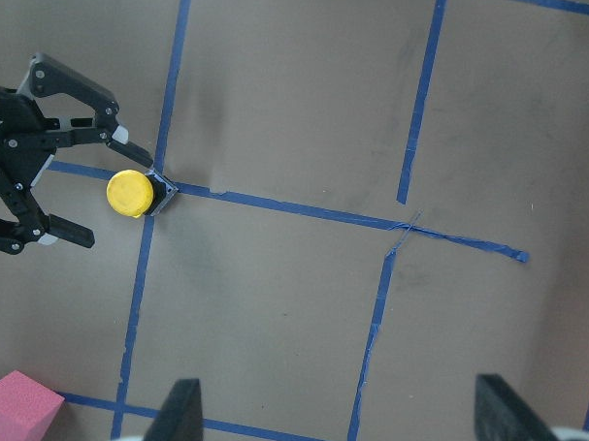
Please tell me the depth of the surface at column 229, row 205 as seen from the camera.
about 44.8 cm

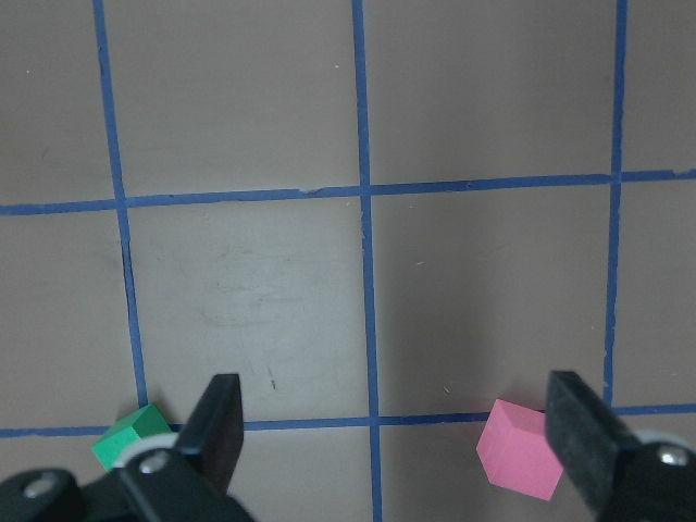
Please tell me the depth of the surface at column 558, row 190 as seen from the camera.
about 48.1 cm

